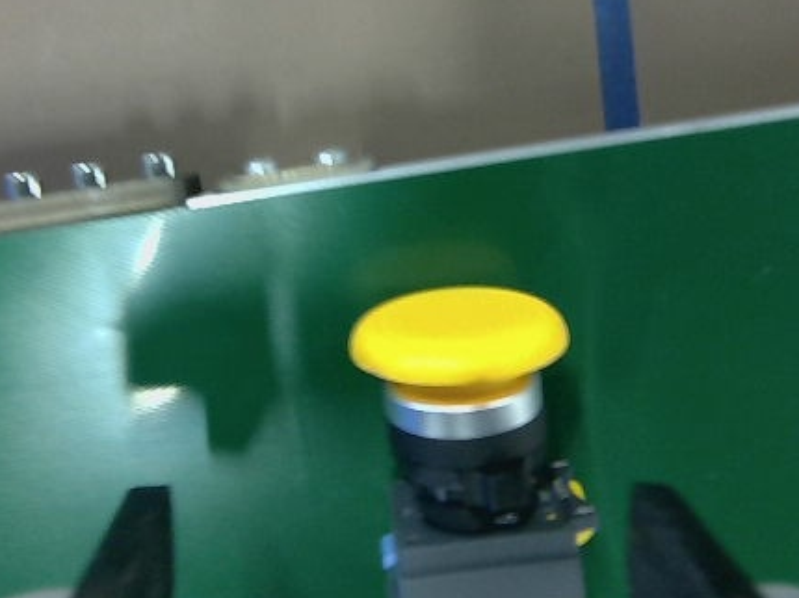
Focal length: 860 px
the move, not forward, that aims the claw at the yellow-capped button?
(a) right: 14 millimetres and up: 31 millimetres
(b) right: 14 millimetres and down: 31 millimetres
(a)
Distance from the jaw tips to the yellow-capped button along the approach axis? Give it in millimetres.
7 millimetres
